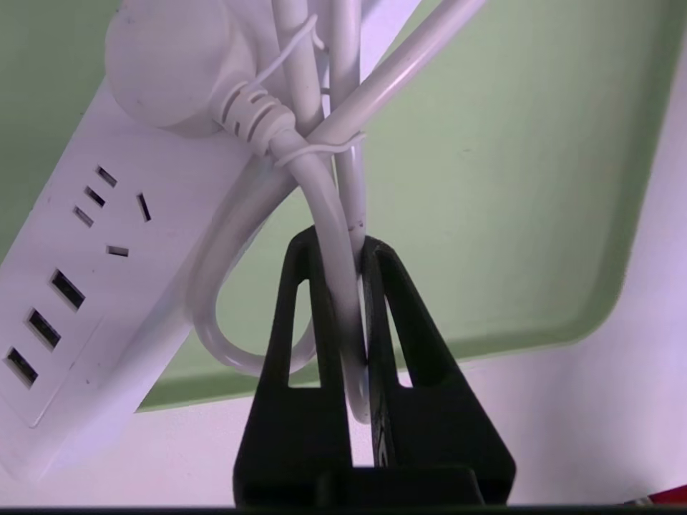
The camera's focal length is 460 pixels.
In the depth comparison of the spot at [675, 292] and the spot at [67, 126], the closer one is the spot at [67, 126].
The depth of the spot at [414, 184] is 230 millimetres.
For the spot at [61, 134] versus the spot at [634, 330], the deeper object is the spot at [634, 330].
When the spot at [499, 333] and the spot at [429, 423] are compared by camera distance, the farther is the spot at [499, 333].
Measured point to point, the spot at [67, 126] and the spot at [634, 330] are 357 millimetres apart.
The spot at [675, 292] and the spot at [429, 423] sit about 311 millimetres from each other.
